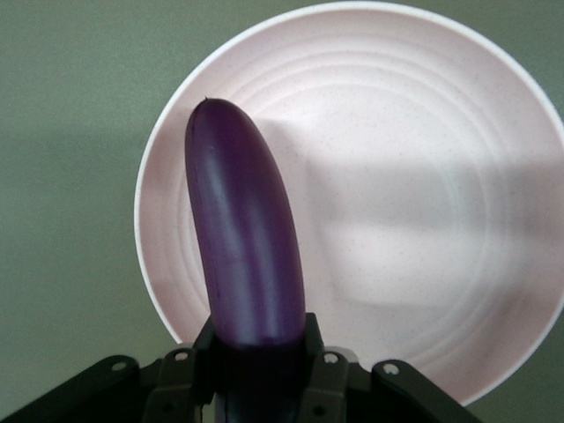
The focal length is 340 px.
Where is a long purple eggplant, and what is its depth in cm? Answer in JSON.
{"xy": [245, 233], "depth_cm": 11.7}
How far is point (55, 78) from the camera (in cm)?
18.4
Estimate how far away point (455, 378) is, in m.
0.165
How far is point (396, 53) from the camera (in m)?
0.147
